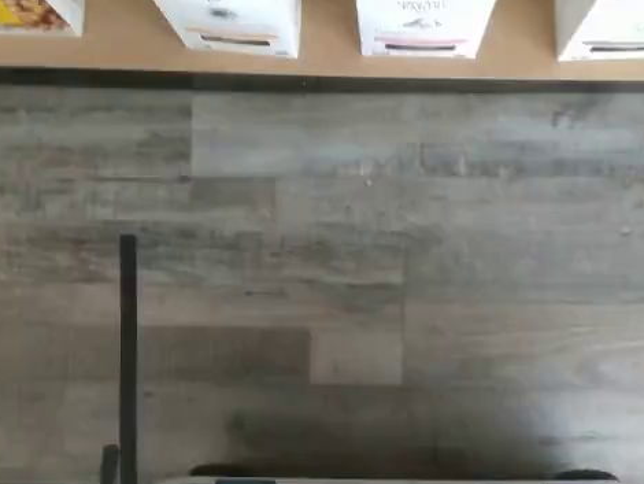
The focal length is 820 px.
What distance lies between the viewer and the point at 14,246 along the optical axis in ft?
3.177

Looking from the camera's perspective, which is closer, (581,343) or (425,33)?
(425,33)

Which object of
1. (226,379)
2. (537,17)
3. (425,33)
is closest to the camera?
(425,33)

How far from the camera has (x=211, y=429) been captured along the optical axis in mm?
930

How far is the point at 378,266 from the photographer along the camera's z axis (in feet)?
3.062

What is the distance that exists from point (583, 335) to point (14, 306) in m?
0.646

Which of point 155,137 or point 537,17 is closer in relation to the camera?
point 537,17

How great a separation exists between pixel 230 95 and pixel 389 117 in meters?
0.185

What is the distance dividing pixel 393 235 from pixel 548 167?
19.0 centimetres

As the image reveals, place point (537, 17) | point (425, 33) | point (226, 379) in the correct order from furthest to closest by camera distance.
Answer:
point (226, 379), point (537, 17), point (425, 33)

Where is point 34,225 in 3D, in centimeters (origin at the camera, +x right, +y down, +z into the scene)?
(-32.9, -1.8, 96.9)

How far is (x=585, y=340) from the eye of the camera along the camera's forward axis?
90.9cm

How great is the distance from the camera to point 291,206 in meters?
0.949

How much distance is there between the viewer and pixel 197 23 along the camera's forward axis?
818mm

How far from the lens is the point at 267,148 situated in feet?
3.147

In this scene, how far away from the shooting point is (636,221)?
918mm

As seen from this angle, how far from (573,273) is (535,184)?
0.109m

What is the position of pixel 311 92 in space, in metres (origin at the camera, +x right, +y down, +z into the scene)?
(-0.011, -0.171, 0.961)

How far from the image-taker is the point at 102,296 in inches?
37.61

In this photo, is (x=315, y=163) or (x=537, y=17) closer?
(x=537, y=17)

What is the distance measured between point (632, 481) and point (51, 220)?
0.717 metres

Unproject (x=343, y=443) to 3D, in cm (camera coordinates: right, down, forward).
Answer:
(2.4, 22.6, 91.6)

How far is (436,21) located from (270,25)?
0.158 metres
